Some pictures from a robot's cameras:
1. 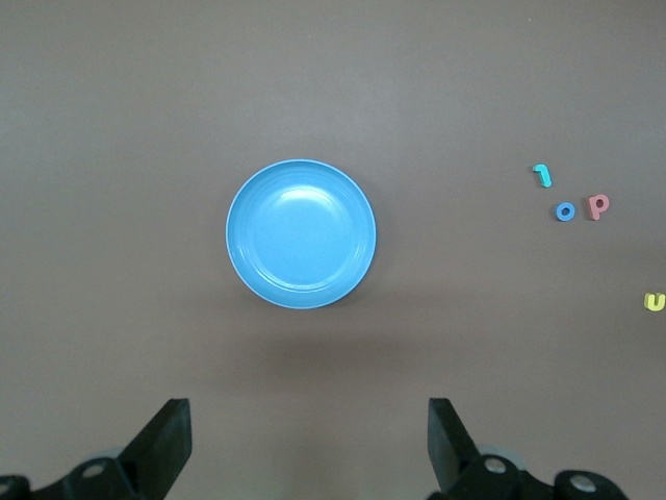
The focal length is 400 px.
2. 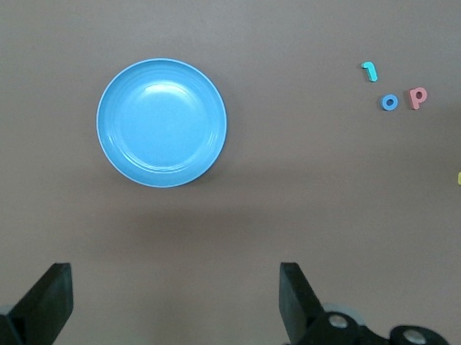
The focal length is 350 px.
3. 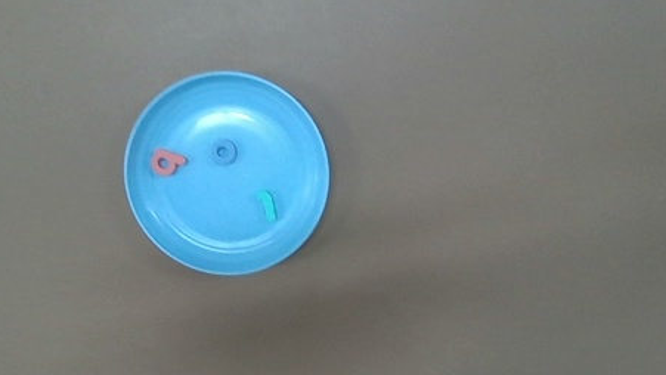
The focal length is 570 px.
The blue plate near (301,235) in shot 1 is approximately twenty centimetres in width.
